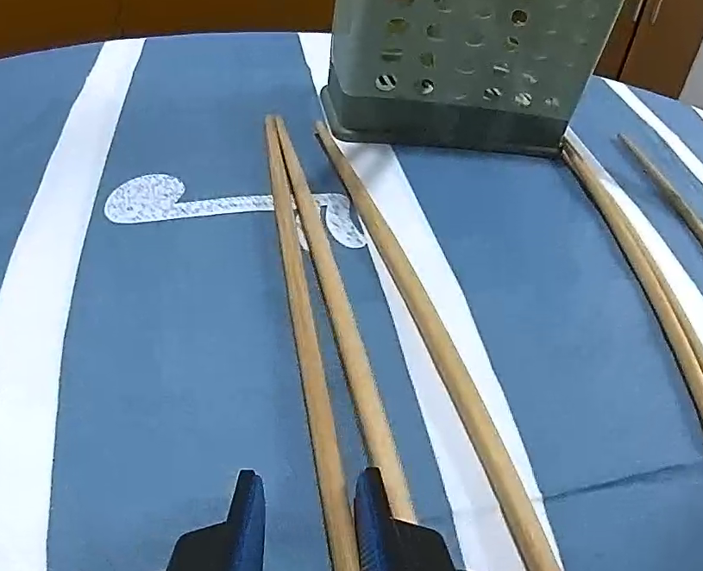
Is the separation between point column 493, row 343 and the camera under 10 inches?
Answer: Yes.
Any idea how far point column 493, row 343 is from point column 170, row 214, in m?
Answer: 0.126 meters.
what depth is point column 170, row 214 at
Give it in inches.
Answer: 7.6 inches.
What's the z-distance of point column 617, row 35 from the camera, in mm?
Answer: 1474 millimeters.
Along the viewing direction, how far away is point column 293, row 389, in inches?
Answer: 5.8 inches.
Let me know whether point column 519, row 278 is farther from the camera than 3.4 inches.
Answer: Yes.
